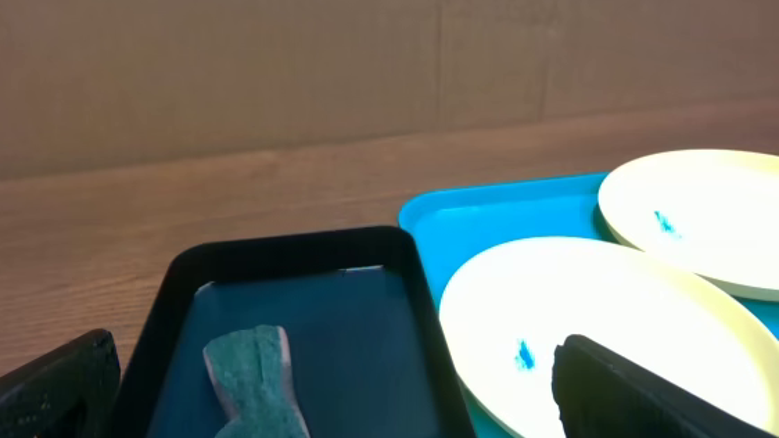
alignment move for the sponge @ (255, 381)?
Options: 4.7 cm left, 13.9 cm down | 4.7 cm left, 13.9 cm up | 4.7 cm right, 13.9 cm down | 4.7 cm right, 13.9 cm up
4.7 cm left, 13.9 cm down
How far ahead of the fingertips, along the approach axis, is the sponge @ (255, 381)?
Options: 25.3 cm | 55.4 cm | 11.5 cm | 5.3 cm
11.5 cm
